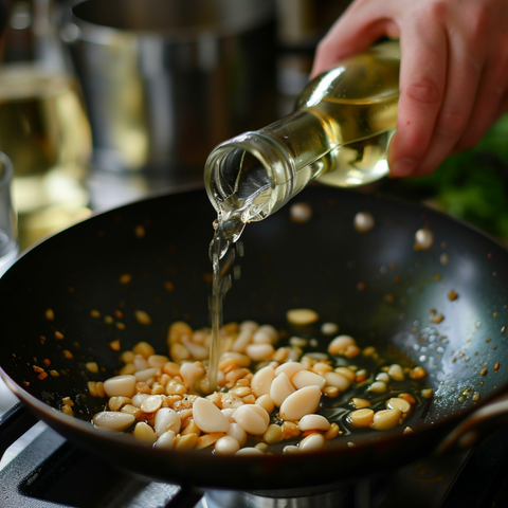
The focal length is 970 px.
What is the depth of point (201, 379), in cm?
38.4
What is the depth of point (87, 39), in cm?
46.7
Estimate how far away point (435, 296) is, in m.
0.40
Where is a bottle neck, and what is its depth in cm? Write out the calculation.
Location: (250, 176)
Edge pixels: (207, 192), (293, 159)
Size in pixels = √((293 - 207)² + (192 - 159)²) = 92 px
Actual size ≈ 3.4 cm
Distance = focal length · actual size / size in pixels = 970 · 3.4 / 92 = 35.8 cm
